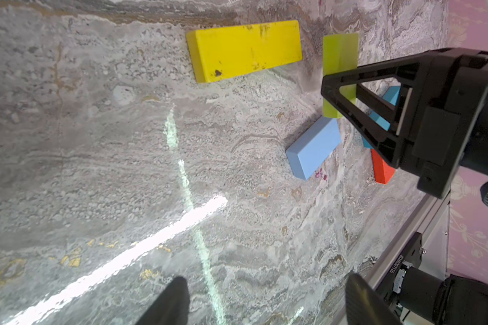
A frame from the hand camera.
Input: Tell me if the tool tip is pointed at the yellow block at column 231, row 51 with no more than 5 centimetres of miss.
Output: No
Input: Lateral offset direction of the light blue block at column 320, row 140 relative to the TCP: left or right?
Output: Right
Input: How far away from the viewer does the yellow block at column 231, row 51 sit? Roughly is fine. Say it as you would aloud.
Output: Sixteen centimetres
Input: In the wrist view, how should the gripper be shifted to sit in line with the lime green block at column 340, row 49? Roughly is fine. Say it as you would aloud.
Output: Five centimetres to the right, six centimetres up
Input: how far forward must the claw go to be level with the light blue block at column 320, row 140
Roughly is fine. Say it as you would aloud.
Output: Fifteen centimetres
